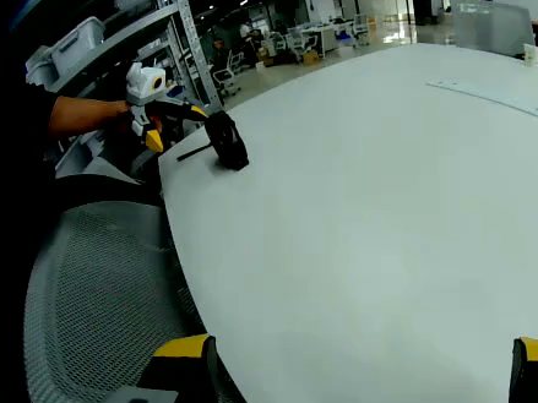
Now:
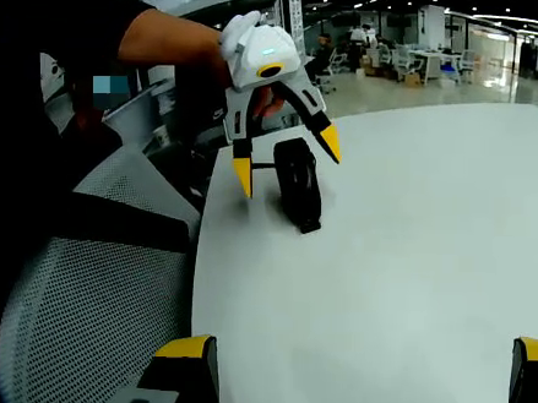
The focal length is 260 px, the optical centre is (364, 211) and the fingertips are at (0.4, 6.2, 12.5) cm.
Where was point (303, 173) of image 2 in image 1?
[228, 131]
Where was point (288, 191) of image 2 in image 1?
[222, 148]
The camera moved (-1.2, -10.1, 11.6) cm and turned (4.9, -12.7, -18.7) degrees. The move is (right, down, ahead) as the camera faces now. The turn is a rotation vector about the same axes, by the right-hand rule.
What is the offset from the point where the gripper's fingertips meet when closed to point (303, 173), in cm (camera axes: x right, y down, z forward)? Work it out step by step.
Match in image 1: (228, 131)
Lens distortion: too large to triangulate
Depth by eye: about 29.6 cm
Right of the camera: about -7.1 cm
Down from the camera: about -4.5 cm
Offset = (right, down, depth) - fingertips = (-7.1, -4.5, 29.6) - (0.4, 6.2, 12.5) = (-7.5, -10.7, 17.1) cm
Is that point where the fingertips would close? no
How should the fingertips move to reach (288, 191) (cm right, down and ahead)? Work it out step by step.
Match in image 1: (222, 148)
Lens distortion: too large to triangulate
Depth by eye: about 29.8 cm
Right of the camera: about -8.9 cm
Down from the camera: about -2.4 cm
Offset = (right, down, depth) - fingertips = (-8.9, -2.4, 29.8) - (0.4, 6.2, 12.5) = (-9.3, -8.6, 17.3) cm
Is that point where the fingertips would close? no
